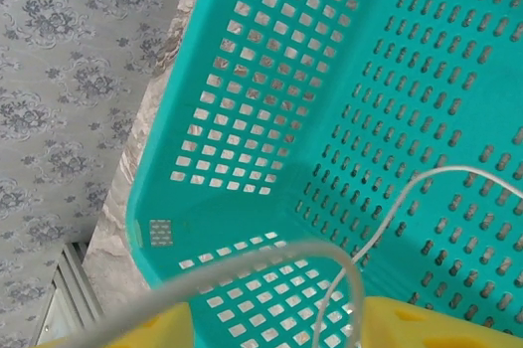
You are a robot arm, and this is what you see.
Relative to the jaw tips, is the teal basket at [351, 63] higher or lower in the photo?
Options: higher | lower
higher
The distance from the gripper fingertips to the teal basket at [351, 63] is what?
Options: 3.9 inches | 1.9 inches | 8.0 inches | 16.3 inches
8.0 inches
